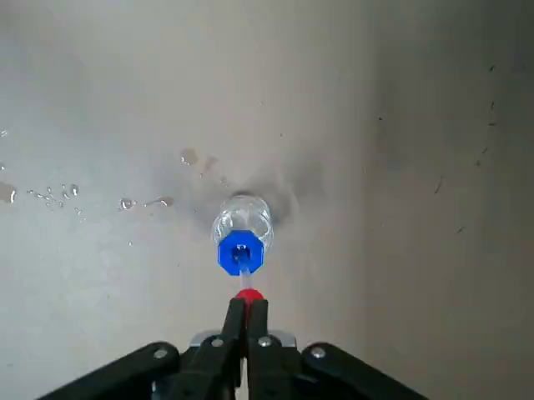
Query: What is the Euclidean distance from the gripper fingertips to the blue collar seen at (242, 252)?
Result: Around 9.4 centimeters.
